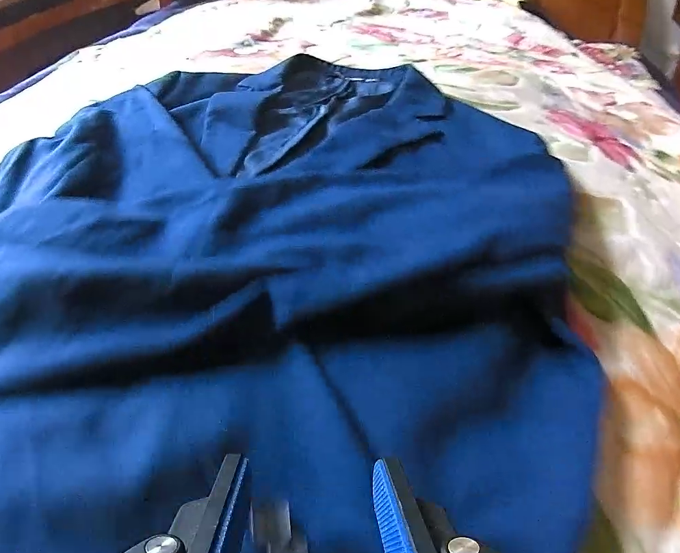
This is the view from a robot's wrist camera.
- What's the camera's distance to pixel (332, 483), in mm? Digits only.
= 132
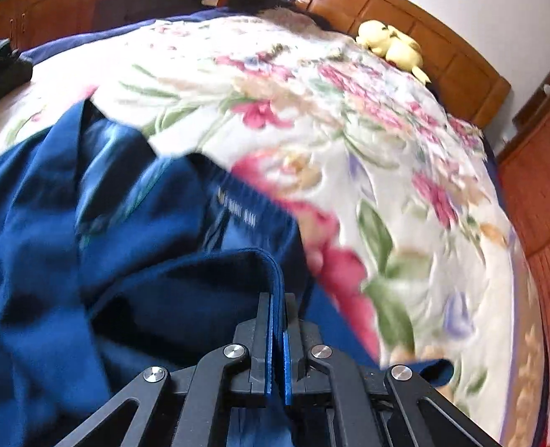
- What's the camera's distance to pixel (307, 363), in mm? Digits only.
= 73
